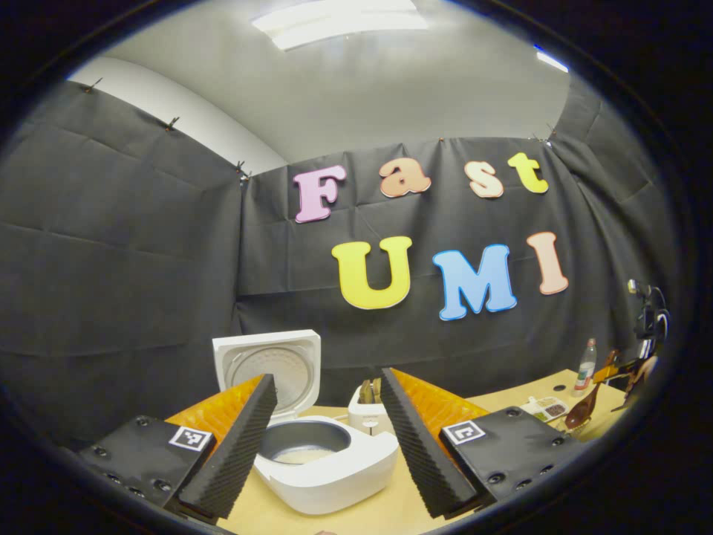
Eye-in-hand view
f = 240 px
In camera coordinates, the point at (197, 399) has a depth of 70.5 centimetres.
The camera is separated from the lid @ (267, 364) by 48.0 centimetres.
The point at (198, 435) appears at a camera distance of 5.2 centimetres.
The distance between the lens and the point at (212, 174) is 109.1 centimetres.
